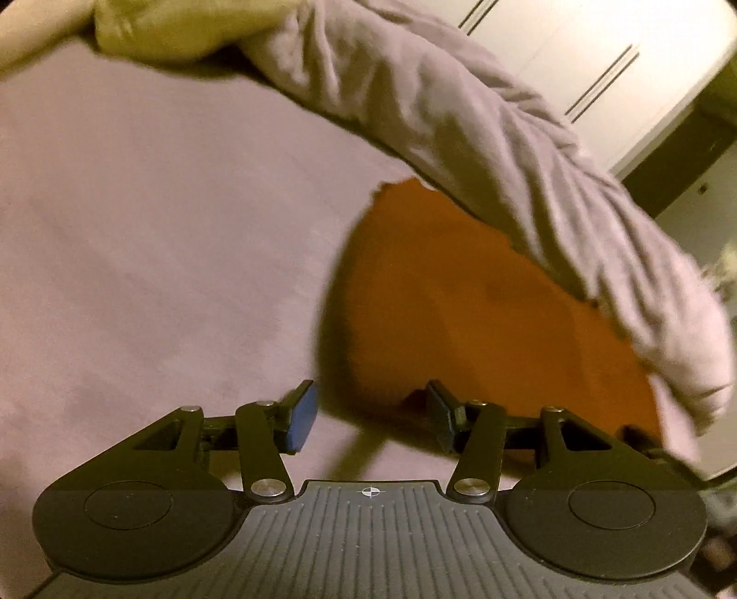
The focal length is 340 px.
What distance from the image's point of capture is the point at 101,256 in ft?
0.438

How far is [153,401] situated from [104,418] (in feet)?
0.077

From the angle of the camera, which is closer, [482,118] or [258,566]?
[258,566]

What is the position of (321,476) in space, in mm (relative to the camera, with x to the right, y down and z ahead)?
(-21, 76, 139)

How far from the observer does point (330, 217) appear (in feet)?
0.810

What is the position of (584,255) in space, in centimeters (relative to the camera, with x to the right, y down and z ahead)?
(27.9, -6.4, 38.3)

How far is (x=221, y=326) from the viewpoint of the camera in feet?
0.506

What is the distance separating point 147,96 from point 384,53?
25.0cm

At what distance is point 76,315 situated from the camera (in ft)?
0.368

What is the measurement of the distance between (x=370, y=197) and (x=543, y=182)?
227 mm

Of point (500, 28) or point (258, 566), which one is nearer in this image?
point (258, 566)

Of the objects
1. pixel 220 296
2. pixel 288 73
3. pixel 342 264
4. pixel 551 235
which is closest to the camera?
pixel 220 296

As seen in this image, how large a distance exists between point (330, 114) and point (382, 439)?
13.61 inches

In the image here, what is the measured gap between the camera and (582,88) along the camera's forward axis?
1451 millimetres

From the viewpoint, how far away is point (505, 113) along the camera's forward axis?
1.173ft

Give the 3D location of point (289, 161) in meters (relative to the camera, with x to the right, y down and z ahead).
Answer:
(-0.065, -0.118, 0.262)

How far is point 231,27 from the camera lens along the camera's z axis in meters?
0.243

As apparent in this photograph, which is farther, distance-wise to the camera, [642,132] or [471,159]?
[642,132]

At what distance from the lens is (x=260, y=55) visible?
0.296 metres

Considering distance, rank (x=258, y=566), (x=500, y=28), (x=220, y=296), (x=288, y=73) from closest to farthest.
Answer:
(x=258, y=566) < (x=220, y=296) < (x=288, y=73) < (x=500, y=28)

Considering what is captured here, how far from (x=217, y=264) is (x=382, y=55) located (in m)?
0.302

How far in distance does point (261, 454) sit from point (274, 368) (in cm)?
8.8

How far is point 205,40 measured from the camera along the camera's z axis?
0.249m
